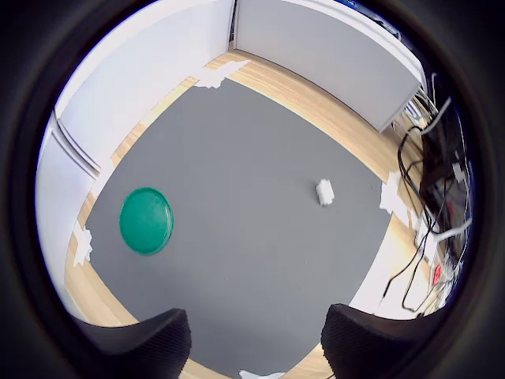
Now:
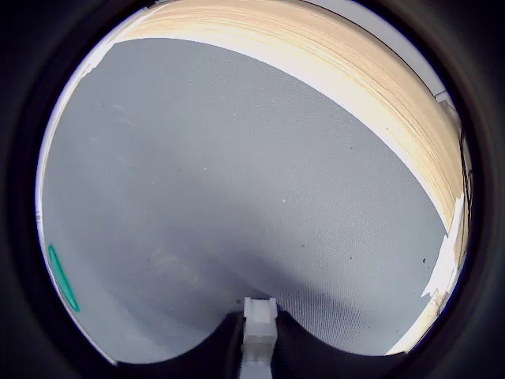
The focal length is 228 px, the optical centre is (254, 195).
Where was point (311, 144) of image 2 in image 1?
[328, 150]
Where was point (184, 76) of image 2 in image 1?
[293, 126]
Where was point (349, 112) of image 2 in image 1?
[337, 143]
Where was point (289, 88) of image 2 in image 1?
[322, 136]
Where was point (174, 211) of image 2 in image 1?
[297, 161]
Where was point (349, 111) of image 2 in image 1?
[337, 143]
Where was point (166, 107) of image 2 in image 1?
[290, 134]
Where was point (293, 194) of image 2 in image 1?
[325, 160]
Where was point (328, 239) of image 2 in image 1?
[335, 172]
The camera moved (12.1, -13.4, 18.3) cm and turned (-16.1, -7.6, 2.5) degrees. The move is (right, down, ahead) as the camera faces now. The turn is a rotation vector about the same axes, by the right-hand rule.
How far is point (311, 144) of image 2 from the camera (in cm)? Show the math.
In image 1: (328, 150)
Lens distortion: too large to triangulate
Estimated depth ≈ 7.8 cm
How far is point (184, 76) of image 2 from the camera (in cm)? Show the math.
In image 1: (293, 126)
Lens distortion: too large to triangulate
Estimated depth ≈ 8.1 cm
